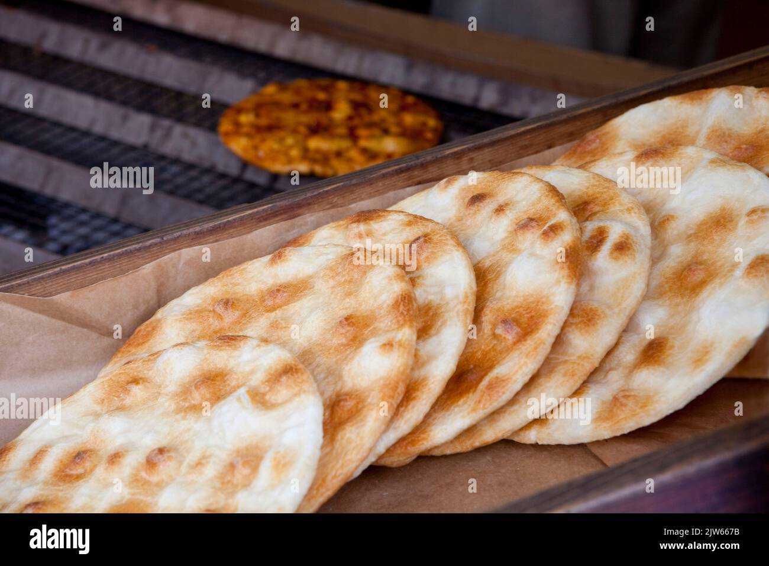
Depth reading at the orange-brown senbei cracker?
104.9cm.
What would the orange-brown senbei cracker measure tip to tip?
19.3cm.
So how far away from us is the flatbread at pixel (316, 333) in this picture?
65.8cm.
